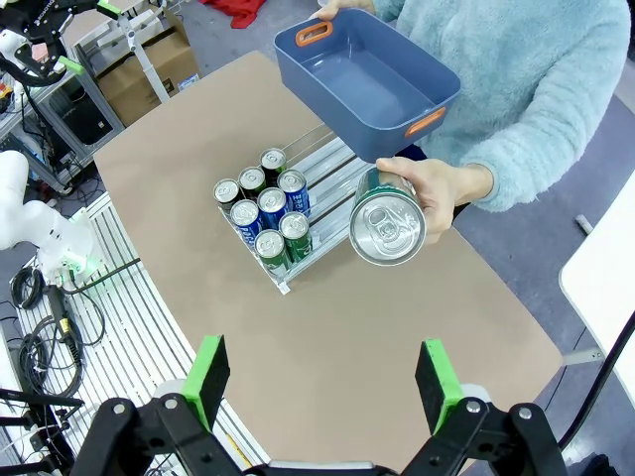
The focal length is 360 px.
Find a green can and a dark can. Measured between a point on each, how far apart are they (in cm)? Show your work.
Green can: at (294, 223), depth ≈ 61.3 cm
Dark can: at (245, 212), depth ≈ 62.4 cm
Gap across the image ≈ 9.0 cm
Depth gap = 62.4 − 61.3 = 1.1 cm
Straight-line distance = √(gap across the image² + depth gap²) = √(9.0² + 1.1²) = 9.1 cm
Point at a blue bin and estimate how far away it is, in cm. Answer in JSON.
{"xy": [375, 88], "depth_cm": 60.4}
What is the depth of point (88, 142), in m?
1.792
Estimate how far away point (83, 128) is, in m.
1.721
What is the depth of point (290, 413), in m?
0.630
